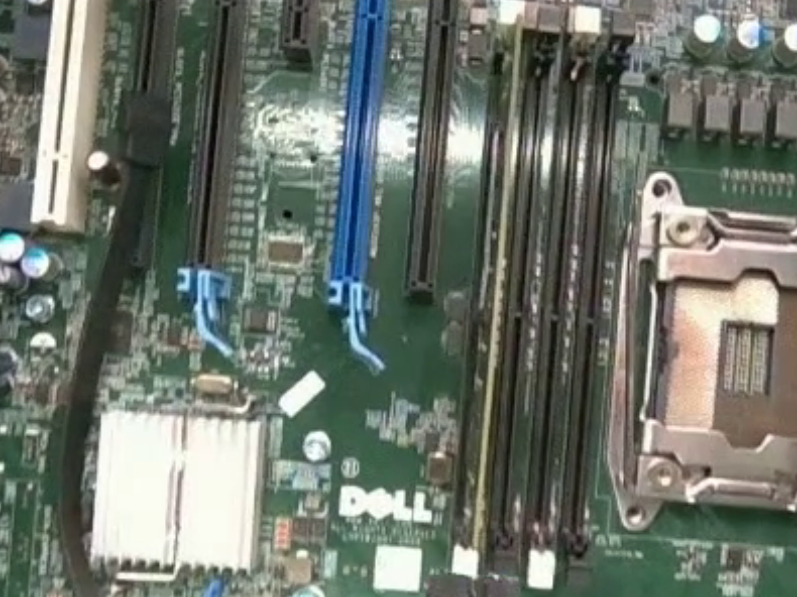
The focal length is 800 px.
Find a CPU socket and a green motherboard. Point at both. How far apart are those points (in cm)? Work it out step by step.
CPU socket: pixel (743, 343), depth ≈ 22.9 cm
Green motherboard: pixel (372, 499), depth ≈ 22.8 cm
Difference across the image ≈ 11.6 cm
Depth difference = 22.9 - 22.8 = 0.1 cm
Straight-line distance = √(difference across the image² + depth difference²) = √(11.6² + 0.1²) = 11.6 cm
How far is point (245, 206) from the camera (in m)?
0.229
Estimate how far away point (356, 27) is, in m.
0.225
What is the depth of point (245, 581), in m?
0.227
